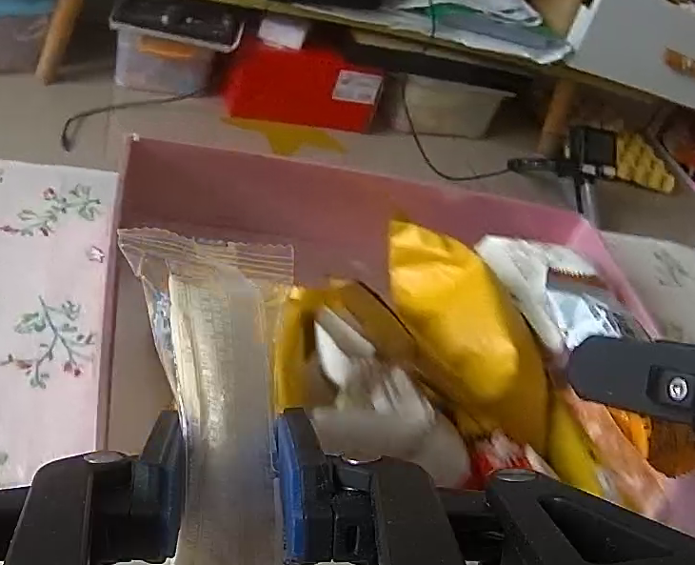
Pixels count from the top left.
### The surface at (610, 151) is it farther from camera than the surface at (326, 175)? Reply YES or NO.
YES.

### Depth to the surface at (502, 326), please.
About 27.4 cm.

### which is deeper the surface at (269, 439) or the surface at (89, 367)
The surface at (89, 367).

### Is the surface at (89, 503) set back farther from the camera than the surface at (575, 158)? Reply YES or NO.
NO.

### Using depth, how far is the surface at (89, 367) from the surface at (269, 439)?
About 14.7 cm.

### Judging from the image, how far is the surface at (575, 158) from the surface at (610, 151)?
About 6.7 cm.

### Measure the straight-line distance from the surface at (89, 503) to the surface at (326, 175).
About 25.9 cm.

